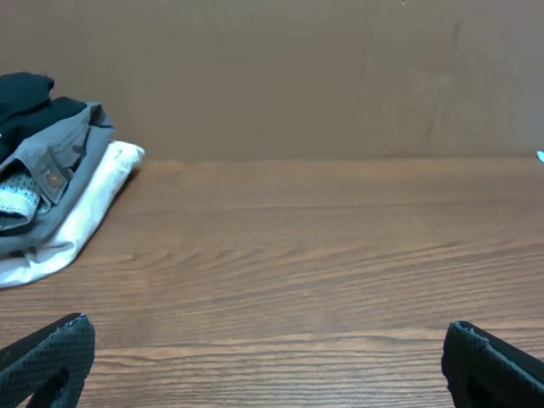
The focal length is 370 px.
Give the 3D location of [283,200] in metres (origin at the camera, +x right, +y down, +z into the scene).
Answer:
(0.016, -0.005, 0.505)

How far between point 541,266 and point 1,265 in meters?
0.545

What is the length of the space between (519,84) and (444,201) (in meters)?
0.285

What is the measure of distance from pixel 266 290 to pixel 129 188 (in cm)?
27.5

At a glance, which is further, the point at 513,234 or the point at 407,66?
the point at 407,66

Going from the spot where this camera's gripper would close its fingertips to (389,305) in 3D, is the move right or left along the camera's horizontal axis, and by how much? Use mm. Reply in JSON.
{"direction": "right", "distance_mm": 110}

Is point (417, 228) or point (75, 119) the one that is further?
point (417, 228)

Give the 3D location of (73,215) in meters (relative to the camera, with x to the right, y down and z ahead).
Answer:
(-0.206, 0.012, 0.379)

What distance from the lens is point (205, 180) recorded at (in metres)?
0.547

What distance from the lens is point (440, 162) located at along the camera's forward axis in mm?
646

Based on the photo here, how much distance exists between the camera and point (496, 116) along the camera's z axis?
64.7 centimetres

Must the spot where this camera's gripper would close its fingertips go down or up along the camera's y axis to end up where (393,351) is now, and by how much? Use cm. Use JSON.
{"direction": "down", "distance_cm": 8.6}

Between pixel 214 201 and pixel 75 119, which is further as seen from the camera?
pixel 214 201

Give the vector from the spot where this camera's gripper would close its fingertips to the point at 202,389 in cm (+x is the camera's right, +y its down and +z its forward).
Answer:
(-4.9, 9.9, 16.6)

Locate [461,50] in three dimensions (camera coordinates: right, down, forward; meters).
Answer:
(0.301, -0.243, 0.580)

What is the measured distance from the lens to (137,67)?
1.732 ft

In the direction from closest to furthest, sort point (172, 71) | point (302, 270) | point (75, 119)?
1. point (302, 270)
2. point (75, 119)
3. point (172, 71)

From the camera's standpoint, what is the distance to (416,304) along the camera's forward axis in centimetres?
34.5

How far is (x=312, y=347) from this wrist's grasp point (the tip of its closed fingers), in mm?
221

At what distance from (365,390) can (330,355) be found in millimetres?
37

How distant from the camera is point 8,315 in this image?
0.309 meters

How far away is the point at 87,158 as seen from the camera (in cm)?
41.5

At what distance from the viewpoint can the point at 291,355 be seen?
0.290 metres

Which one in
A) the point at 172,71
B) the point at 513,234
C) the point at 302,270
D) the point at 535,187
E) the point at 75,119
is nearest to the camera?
the point at 302,270

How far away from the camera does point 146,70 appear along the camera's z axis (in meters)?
0.532

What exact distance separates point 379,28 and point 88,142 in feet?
1.424

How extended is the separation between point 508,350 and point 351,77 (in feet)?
1.824
